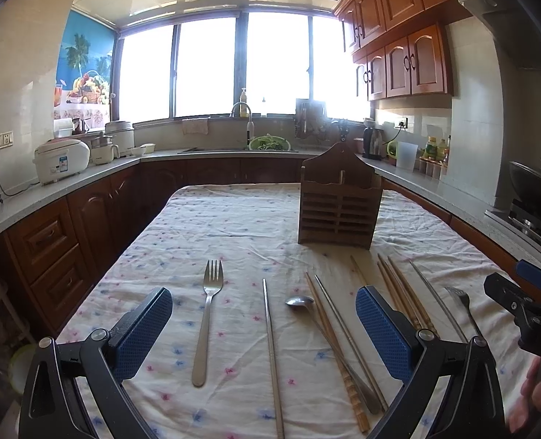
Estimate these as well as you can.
The range from the camera to the spot at pixel (242, 255) is 0.367 m.
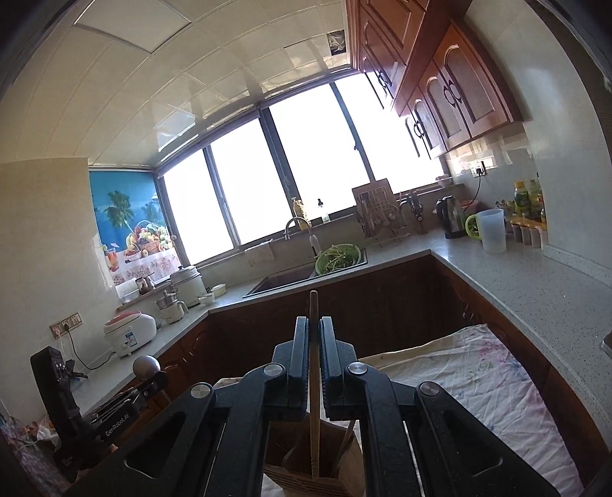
The range from the camera to the spot at pixel (231, 132) is 1.912 m.
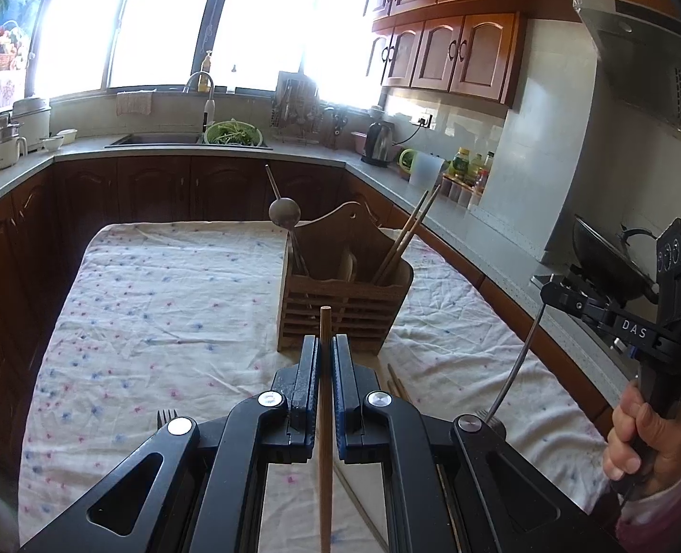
The range from the camera to the spot at pixel (239, 58) is 1.401 m.
